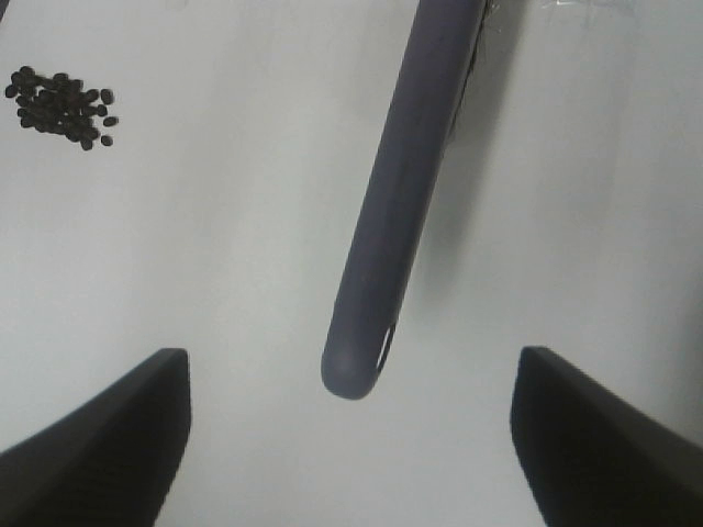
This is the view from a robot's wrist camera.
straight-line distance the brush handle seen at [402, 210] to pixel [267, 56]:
18.9cm.
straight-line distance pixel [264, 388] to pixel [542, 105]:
25.3cm.
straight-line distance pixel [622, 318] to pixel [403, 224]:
19.2cm.
